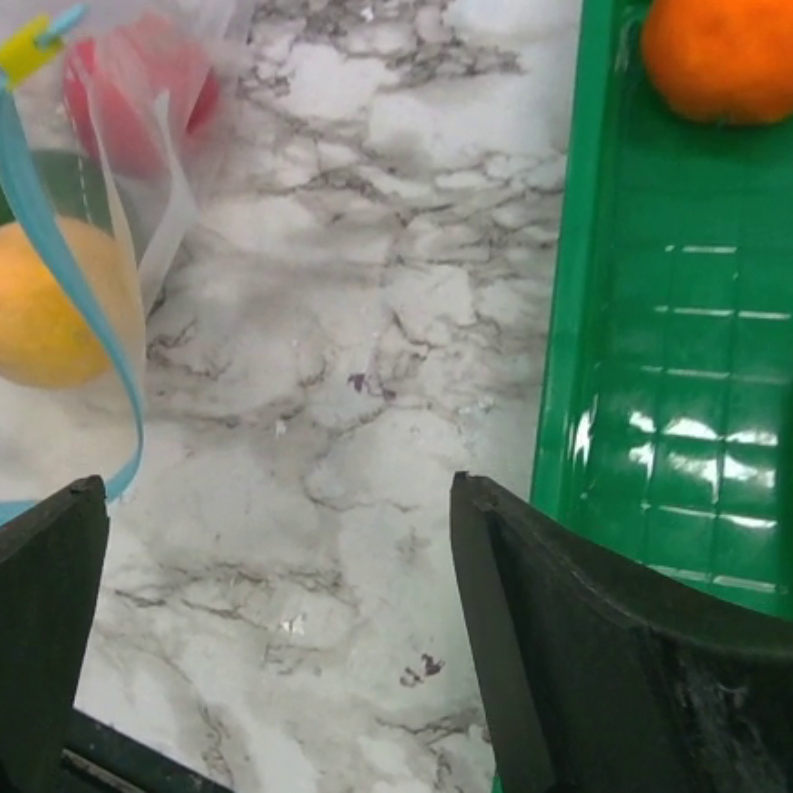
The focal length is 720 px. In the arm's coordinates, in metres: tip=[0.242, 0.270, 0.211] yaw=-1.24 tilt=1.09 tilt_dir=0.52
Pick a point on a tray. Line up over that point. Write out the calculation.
Tray: at (722, 271)
Where the gripper would land: (440, 519)
Offset right in the image ~ 0.126 m
Offset up in the image ~ 0.100 m
Image right, in the arm's axes = (cos(yaw), sin(yaw)) = (cos(-1.24), sin(-1.24)) = (0.325, -0.946)
Image up, in the arm's axes = (-sin(yaw), cos(yaw)) = (0.946, 0.325)
Move = offset right * image right + offset up * image up = 0.126 * (0.325, -0.946) + 0.100 * (0.946, 0.325) = (0.136, -0.087) m
Goal = tip + move = (0.242, 0.270) + (0.136, -0.087) = (0.378, 0.183) m
Length of the move = sqrt(0.136**2 + (-0.087)**2) = 0.161 m
Lined up to begin with (within 0.02 m)? 0.161 >= 0.02, so no
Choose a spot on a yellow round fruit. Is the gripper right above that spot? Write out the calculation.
Yellow round fruit: at (2, 308)
Where the gripper would land: (440, 519)
Offset right in the image ~ -0.147 m
Offset up in the image ~ 0.081 m
Image right, in the arm's axes = (cos(yaw), sin(yaw)) = (cos(-1.24), sin(-1.24)) = (0.325, -0.946)
Image up, in the arm's axes = (-sin(yaw), cos(yaw)) = (0.946, 0.325)
Move = offset right * image right + offset up * image up = -0.147 * (0.325, -0.946) + 0.081 * (0.946, 0.325) = (0.029, 0.165) m
Goal = tip + move = (0.242, 0.270) + (0.029, 0.165) = (0.271, 0.435) m
Length of the move = sqrt(0.029**2 + 0.165**2) = 0.168 m
Lined up (within 0.02 m)? 0.168 >= 0.02, so no
